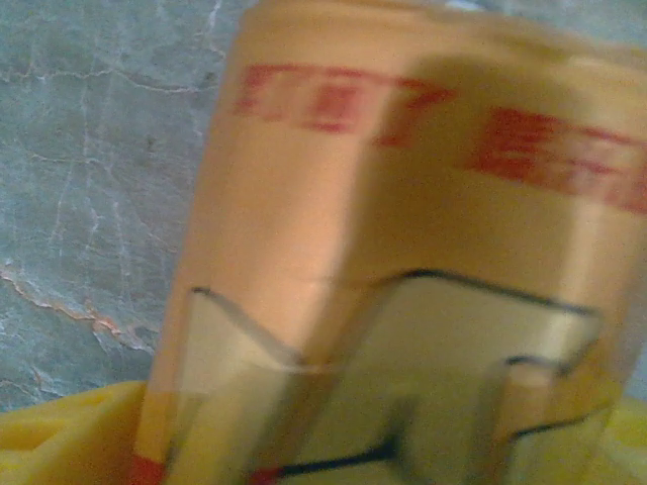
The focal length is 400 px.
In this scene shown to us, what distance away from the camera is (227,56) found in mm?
97

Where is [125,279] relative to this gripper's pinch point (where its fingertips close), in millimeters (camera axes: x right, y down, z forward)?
(-58, -24, 23)

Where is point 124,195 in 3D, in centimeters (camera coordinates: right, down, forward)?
(-5.4, -1.3, 11.1)

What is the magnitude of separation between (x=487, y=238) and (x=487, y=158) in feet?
0.047

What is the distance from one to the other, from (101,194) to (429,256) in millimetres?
93

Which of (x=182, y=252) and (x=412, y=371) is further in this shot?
(x=182, y=252)

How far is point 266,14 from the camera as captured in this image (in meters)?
0.090

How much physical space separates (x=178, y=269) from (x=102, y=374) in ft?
0.154

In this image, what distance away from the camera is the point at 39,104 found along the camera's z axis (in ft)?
0.360

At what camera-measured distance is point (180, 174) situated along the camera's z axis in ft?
0.348

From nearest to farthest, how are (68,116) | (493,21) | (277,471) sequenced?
(277,471), (493,21), (68,116)

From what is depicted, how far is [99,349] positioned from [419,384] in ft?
0.338

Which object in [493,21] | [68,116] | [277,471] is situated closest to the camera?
[277,471]

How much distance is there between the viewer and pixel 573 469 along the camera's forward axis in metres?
0.064

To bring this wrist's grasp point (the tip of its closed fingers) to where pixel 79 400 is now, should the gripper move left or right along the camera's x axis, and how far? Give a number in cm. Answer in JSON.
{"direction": "left", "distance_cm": 5.0}

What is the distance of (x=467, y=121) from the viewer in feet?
0.228

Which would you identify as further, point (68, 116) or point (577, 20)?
point (68, 116)

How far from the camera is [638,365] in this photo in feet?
0.313

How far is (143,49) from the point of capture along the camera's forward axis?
10.1 centimetres

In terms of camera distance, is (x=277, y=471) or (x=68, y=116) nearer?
(x=277, y=471)

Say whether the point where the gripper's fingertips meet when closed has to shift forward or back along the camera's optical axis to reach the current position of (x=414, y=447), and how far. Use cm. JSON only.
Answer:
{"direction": "back", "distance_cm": 2.7}

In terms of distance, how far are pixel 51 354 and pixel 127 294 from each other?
38 mm

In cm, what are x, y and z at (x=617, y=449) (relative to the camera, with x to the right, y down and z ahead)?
(4.5, 3.1, 5.9)

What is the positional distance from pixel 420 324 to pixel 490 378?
0.015m

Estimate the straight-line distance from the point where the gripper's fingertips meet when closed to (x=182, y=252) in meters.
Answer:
0.054

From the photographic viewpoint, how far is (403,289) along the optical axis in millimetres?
67

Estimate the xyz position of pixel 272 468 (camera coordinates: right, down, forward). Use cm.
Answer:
(-0.8, 3.7, 6.5)
